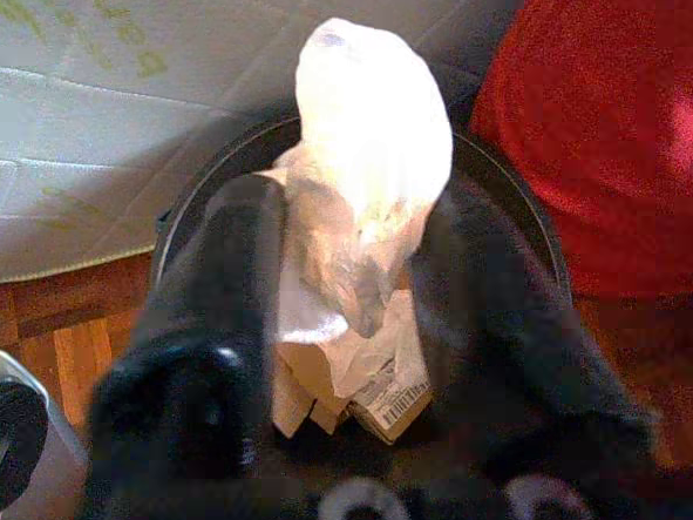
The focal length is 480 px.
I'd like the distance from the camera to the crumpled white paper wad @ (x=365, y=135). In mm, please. 81
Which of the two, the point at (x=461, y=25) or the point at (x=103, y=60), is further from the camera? point at (x=461, y=25)
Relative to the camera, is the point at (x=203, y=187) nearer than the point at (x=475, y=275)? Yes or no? no
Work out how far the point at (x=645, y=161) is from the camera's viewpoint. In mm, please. 250
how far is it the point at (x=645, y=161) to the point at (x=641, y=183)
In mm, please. 25
